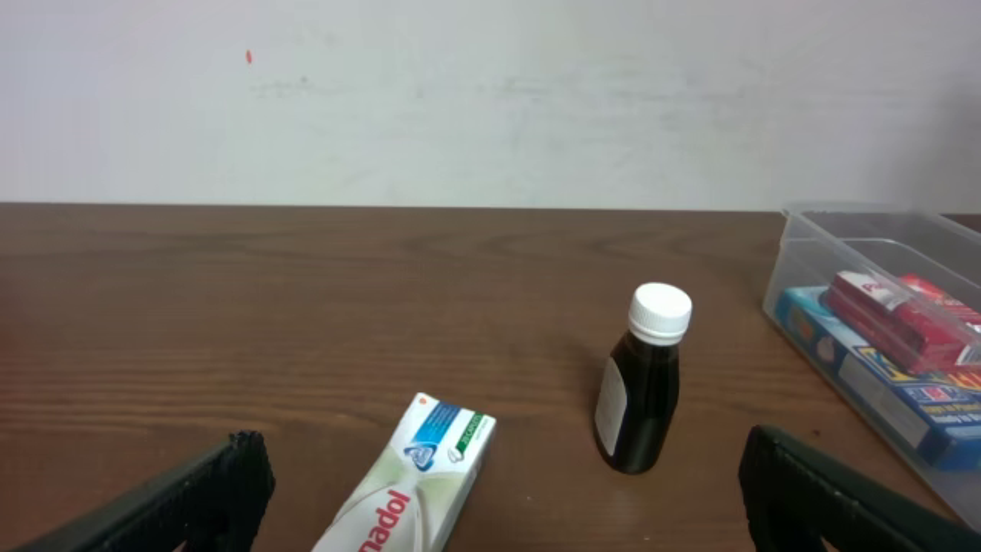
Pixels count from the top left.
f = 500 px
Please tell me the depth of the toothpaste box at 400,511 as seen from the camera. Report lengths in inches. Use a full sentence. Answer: Relative to the camera, the toothpaste box at 400,511 sits at a depth of 9 in.
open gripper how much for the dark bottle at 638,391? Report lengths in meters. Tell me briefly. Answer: The dark bottle at 638,391 is roughly 0.04 m across.
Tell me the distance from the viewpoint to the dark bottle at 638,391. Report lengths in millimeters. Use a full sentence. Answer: The estimated depth of the dark bottle at 638,391 from the camera is 266 mm.
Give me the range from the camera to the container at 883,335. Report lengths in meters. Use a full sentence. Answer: Measured from the camera, the container at 883,335 is 0.33 m away.
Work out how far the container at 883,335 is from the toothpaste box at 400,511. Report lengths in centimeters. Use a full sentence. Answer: The segment joining the container at 883,335 and the toothpaste box at 400,511 has a length of 33 cm.
